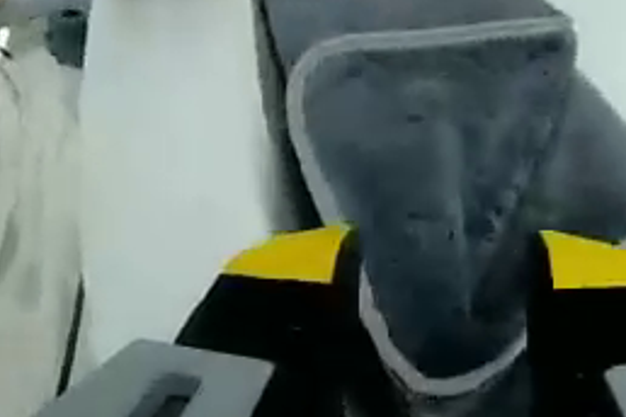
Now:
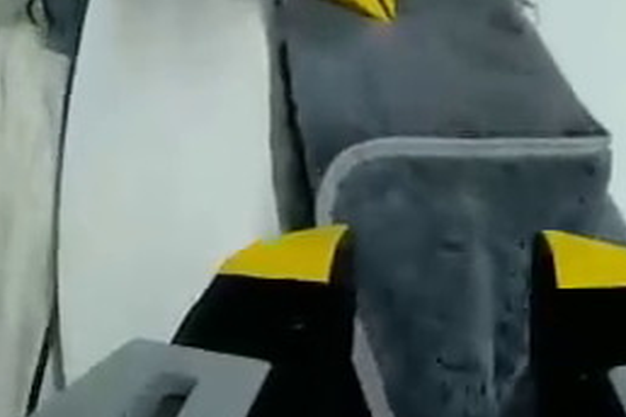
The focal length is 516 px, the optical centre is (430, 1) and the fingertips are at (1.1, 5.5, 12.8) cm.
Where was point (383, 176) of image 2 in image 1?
[345, 68]
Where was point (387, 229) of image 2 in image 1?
[350, 110]
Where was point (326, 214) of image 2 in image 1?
[298, 110]
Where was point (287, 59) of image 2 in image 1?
[265, 5]
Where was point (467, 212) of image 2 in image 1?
[429, 91]
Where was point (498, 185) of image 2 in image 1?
[459, 68]
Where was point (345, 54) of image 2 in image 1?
out of view
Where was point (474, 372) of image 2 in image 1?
[441, 220]
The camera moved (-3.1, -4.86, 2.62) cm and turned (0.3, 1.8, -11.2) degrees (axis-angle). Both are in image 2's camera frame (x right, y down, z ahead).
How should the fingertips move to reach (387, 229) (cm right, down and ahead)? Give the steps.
In image 1: (350, 110)
Lens distortion: too large to triangulate
Depth ≈ 18.4 cm
Right of the camera ≈ -1.7 cm
Down from the camera ≈ 8.7 cm
From the fingertips = (right, down, depth) - fingertips = (-1.7, 8.7, 18.4) - (1.1, 5.5, 12.8) = (-2.8, 3.2, 5.6) cm
Is that point where the fingertips would close? no
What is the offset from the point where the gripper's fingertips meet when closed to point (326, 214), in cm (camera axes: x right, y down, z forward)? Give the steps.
In image 1: (298, 110)
Lens distortion: too large to triangulate
Depth ≈ 17.8 cm
Right of the camera ≈ -3.9 cm
Down from the camera ≈ 7.9 cm
From the fingertips = (right, down, depth) - fingertips = (-3.9, 7.9, 17.8) - (1.1, 5.5, 12.8) = (-5.0, 2.4, 5.0) cm
Is that point where the fingertips would close? no
